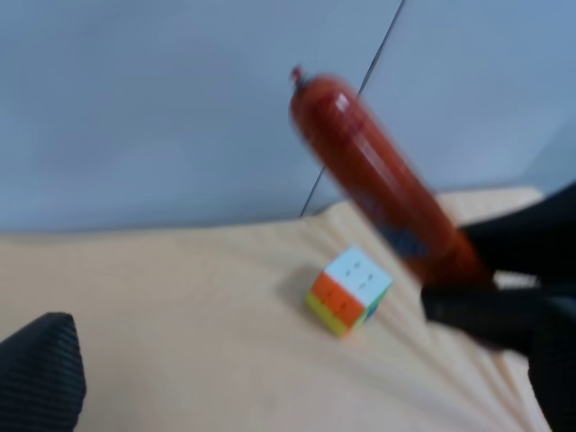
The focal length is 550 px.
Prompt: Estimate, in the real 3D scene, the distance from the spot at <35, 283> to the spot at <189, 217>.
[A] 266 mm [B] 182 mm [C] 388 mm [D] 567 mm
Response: B

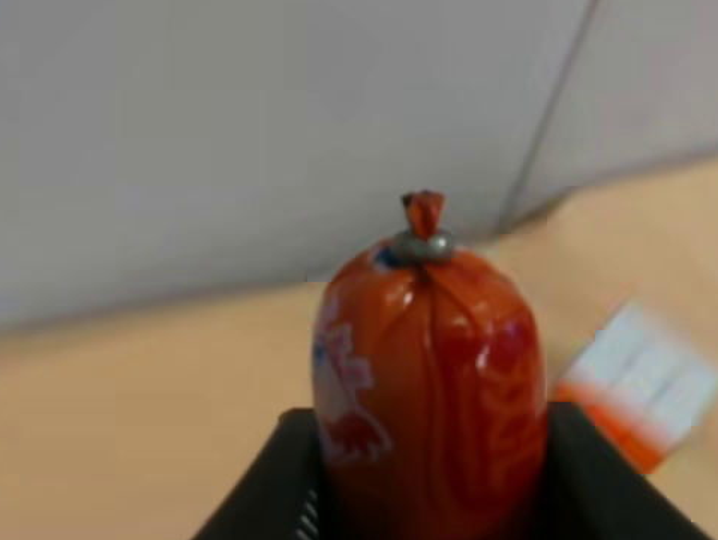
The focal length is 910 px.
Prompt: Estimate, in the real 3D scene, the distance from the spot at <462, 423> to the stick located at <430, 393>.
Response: 5 mm

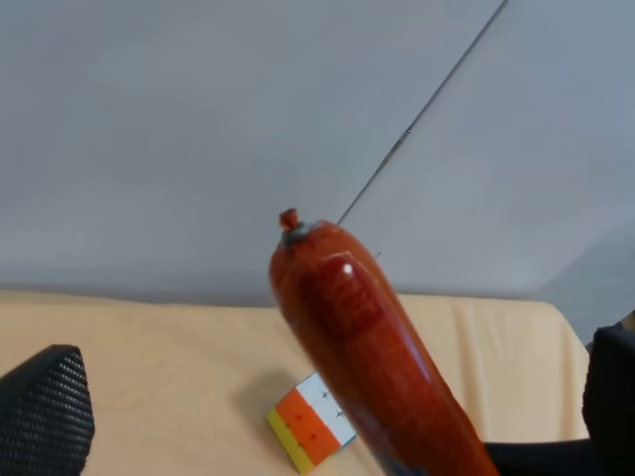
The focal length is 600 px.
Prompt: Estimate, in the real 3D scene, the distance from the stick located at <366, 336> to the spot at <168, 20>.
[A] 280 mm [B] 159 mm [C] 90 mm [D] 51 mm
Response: A

